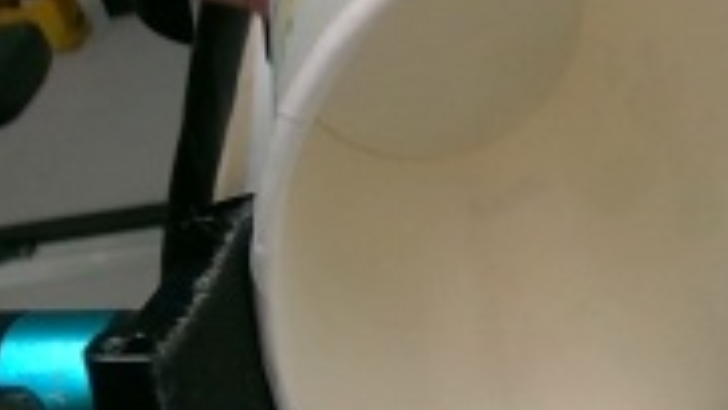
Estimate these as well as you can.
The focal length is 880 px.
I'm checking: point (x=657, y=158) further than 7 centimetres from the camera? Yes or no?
Yes
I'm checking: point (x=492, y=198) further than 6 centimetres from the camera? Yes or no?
Yes
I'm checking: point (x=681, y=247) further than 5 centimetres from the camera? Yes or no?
Yes
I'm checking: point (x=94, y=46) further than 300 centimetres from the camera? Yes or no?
No
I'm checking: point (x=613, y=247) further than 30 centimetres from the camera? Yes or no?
No
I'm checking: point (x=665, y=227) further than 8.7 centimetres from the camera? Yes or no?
Yes
